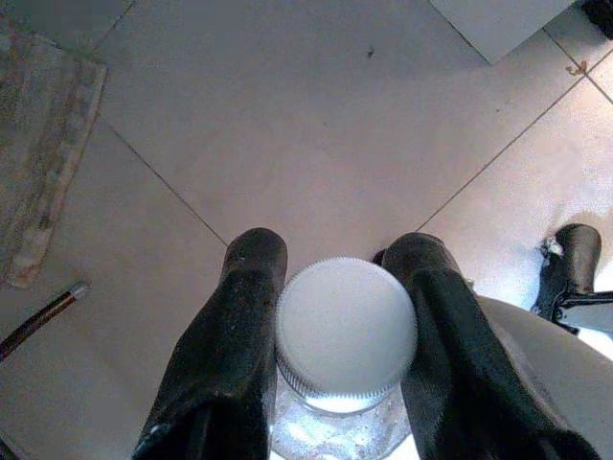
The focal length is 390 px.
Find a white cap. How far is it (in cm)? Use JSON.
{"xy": [346, 315], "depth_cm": 7.4}
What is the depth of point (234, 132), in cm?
64.0
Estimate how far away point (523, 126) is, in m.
0.59
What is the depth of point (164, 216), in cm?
67.8
